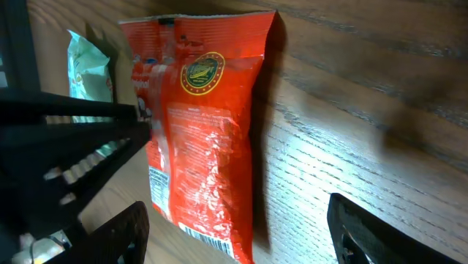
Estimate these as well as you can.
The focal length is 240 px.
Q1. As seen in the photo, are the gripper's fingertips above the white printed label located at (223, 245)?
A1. Yes

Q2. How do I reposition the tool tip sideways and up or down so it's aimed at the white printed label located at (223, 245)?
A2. Left 0.6 centimeters, then down 5.9 centimeters

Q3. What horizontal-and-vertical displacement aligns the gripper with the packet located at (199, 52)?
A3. Left 2.0 centimeters, then up 5.5 centimeters

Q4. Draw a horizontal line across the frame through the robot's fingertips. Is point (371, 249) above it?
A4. No

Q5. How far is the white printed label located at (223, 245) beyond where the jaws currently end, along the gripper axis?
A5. 3.6 centimeters

